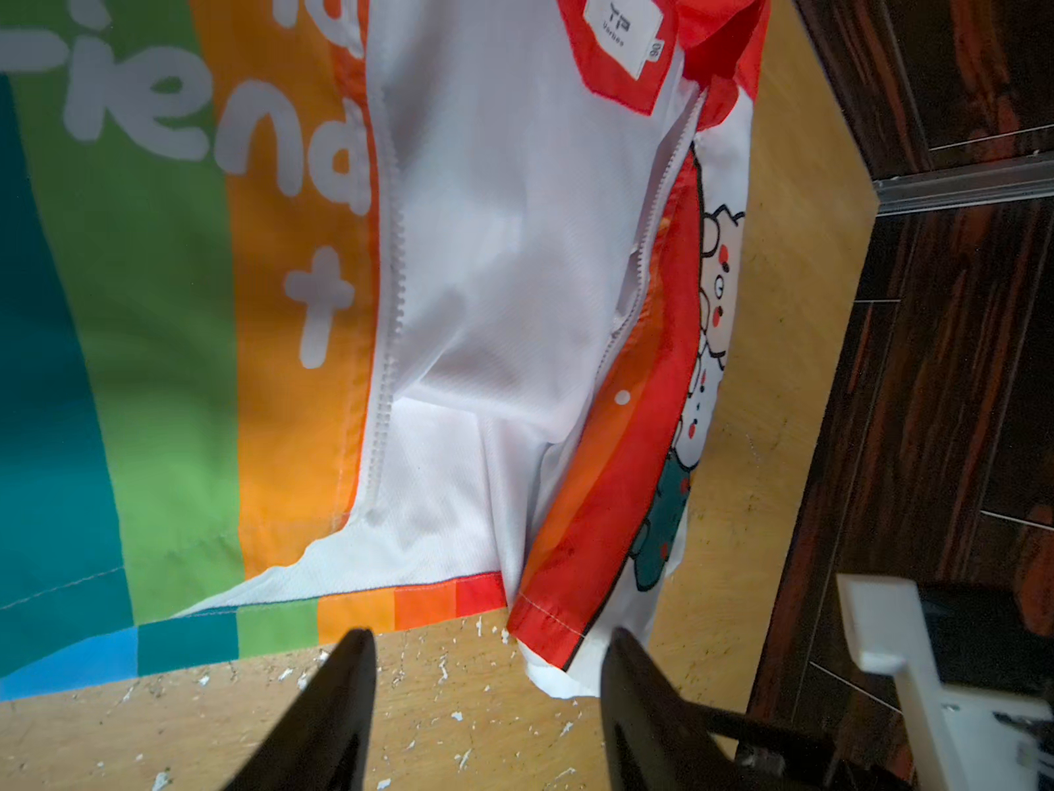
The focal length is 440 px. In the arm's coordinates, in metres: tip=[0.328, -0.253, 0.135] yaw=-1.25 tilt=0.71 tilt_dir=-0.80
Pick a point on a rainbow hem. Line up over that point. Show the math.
Rainbow hem: at (350, 609)
Where the gripper would land: (332, 517)
Error right in the image ≈ 0.018 m
Error up in the image ≈ -0.061 m
Image right, in the arm's axes = (cos(yaw), sin(yaw)) = (cos(-1.25), sin(-1.25)) = (0.315, -0.949)
Image up, in the arm's axes = (-sin(yaw), cos(yaw)) = (0.949, 0.315)
Move = error right × image right + error up × image up = 0.018 × (0.315, -0.949) + (-0.061) × (0.949, 0.315) = (-0.052, -0.036) m
Target = tip + move = (0.328, -0.253) + (-0.052, -0.036) = (0.276, -0.289) m
Distance to move = √((-0.052)² + (-0.036)²) = 0.063 m
Lined up already (within 0.02 m)? 0.063 ≥ 0.02, so no
